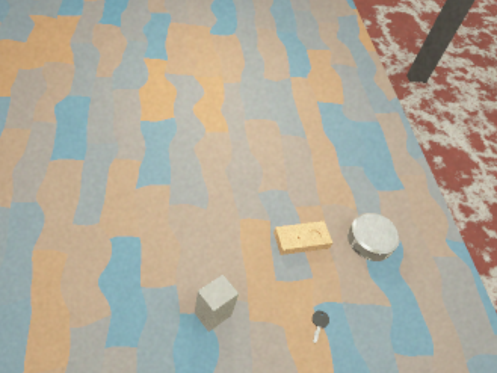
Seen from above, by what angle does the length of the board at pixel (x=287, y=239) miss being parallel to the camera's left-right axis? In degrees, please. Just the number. 14
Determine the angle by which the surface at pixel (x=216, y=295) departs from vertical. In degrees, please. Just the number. 89
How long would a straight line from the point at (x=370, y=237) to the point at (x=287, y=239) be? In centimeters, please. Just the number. 14
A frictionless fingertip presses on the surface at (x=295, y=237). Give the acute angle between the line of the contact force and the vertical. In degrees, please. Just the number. 0
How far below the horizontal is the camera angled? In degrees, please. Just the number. 52
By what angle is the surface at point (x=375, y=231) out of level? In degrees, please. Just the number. 0
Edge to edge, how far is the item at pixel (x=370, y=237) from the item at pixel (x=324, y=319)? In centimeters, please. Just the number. 13
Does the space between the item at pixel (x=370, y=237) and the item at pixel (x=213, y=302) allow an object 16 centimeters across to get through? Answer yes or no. yes
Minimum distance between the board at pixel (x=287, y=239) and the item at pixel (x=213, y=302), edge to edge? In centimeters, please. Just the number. 14
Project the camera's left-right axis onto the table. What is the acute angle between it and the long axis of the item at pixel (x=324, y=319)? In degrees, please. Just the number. 79
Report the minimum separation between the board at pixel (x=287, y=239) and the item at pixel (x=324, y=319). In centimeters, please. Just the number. 11
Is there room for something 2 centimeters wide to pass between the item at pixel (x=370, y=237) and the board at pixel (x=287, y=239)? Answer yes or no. yes
